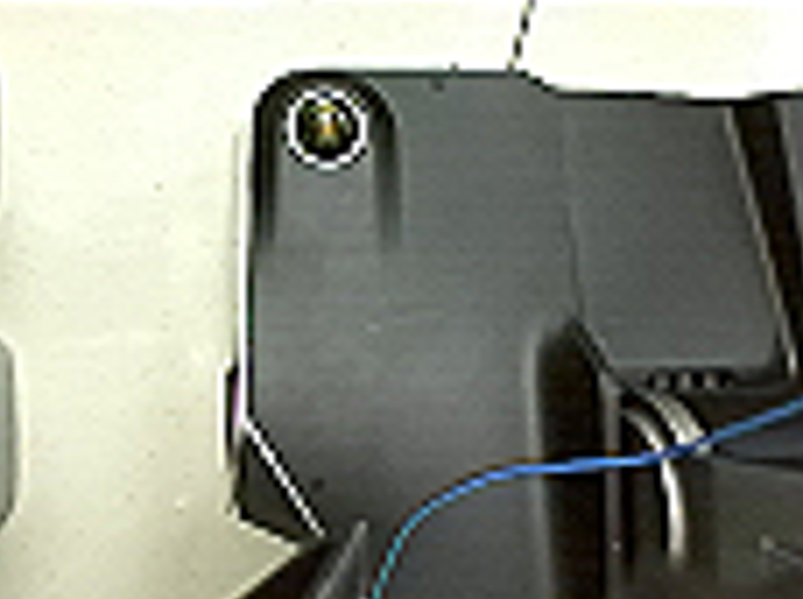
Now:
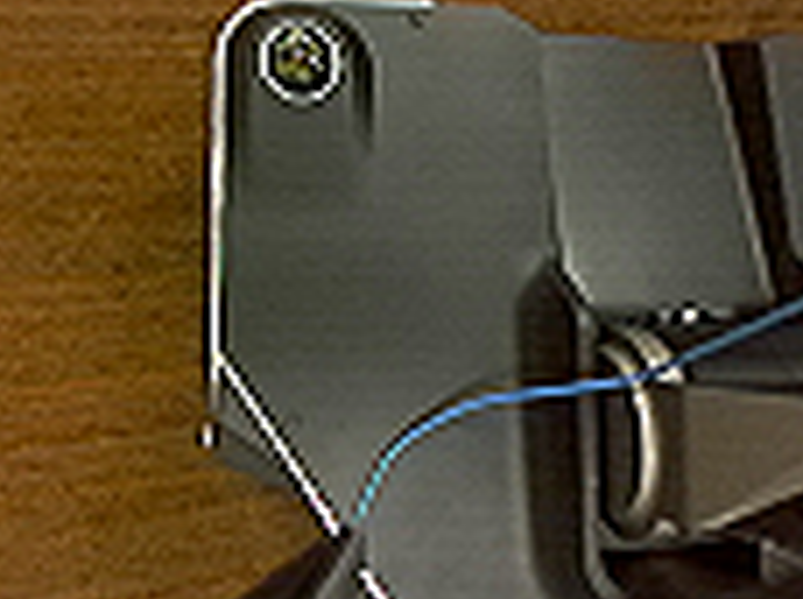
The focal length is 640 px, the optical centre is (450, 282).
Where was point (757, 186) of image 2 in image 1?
[777, 244]
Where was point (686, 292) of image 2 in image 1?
[707, 350]
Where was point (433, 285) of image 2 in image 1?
[456, 348]
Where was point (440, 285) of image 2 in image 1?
[463, 348]
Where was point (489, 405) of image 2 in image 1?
[514, 475]
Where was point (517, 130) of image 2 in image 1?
[538, 192]
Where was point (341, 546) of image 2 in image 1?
on the gripper
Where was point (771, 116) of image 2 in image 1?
[788, 174]
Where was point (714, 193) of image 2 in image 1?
[733, 250]
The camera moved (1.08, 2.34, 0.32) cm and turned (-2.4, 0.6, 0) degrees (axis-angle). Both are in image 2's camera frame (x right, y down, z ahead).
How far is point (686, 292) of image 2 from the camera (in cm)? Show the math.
Same point in image 1: (707, 350)
Lens distortion: small
With the camera's turn undone = (707, 350) rotated by (2.4, -0.6, 0) degrees = (698, 323)
Disparity in y = 323 - 292 = 31 px
Pixels from centre = 323 - 282 = 41 px
Depth = (focal length · move down - pixels from centre · move ahead) / disparity = (640 · 2.34 - 41 · 0.32) / 31 = (1497.6 - 13.12) / 31 = 1484.48 / 31 = 47.9 cm
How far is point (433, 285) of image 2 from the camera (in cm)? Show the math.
Same point in image 1: (456, 348)
Lens distortion: small
With the camera's turn undone = (456, 348) rotated by (2.4, -0.6, 0) degrees = (449, 321)
Disparity in y = 321 - 285 = 36 px
Pixels from centre = 321 - 282 = 39 px
Depth = (focal length · move down - pixels from centre · move ahead) / disparity = (640 · 2.34 - 39 · 0.32) / 36 = (1497.6 - 12.48) / 36 = 1485.12 / 36 = 41.3 cm
